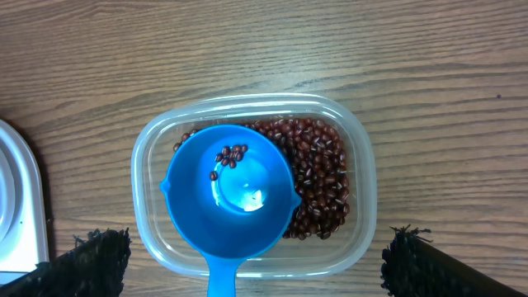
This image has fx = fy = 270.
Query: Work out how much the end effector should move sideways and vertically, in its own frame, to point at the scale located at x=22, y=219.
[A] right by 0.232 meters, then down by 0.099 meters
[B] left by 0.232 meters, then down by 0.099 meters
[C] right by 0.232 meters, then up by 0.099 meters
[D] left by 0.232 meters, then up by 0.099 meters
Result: [B] left by 0.232 meters, then down by 0.099 meters
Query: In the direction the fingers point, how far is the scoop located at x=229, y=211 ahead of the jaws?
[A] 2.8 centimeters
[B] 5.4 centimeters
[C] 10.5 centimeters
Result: [C] 10.5 centimeters
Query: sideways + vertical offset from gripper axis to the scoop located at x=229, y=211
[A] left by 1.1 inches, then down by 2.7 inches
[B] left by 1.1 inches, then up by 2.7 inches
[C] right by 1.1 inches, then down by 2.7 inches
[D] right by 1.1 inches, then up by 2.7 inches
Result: [A] left by 1.1 inches, then down by 2.7 inches
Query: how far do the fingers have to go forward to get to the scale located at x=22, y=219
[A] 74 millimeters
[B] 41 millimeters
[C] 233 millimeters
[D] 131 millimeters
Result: [D] 131 millimeters
